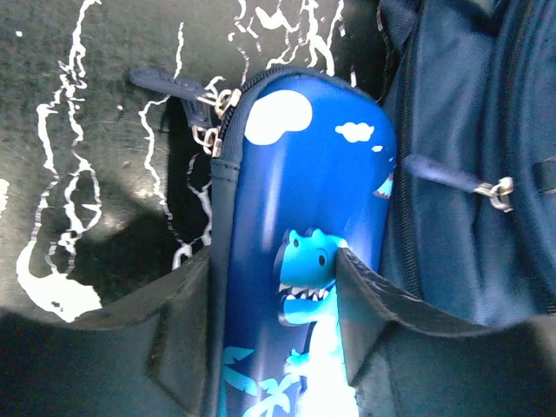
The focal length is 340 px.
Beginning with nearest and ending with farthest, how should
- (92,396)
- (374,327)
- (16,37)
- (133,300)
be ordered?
1. (92,396)
2. (374,327)
3. (133,300)
4. (16,37)

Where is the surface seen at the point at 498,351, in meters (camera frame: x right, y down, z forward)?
(0.021, 0.013, 0.032)

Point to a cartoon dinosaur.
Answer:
(310, 261)

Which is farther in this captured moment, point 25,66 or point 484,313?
point 484,313

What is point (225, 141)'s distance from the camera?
0.363 feet

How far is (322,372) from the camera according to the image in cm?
14.0

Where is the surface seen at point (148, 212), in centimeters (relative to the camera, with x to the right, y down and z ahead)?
(-5.4, 0.0, 13.9)

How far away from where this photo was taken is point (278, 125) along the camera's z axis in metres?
0.112

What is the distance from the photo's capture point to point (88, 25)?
12.0 centimetres

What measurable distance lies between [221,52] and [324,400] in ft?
0.521

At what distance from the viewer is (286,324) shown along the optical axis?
0.389ft

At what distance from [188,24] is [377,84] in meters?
0.122

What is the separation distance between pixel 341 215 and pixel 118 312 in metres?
0.091

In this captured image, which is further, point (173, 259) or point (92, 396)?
point (173, 259)

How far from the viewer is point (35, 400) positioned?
31 mm

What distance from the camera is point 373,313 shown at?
7.9 centimetres

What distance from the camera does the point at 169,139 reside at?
0.142 meters

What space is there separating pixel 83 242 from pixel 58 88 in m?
0.056
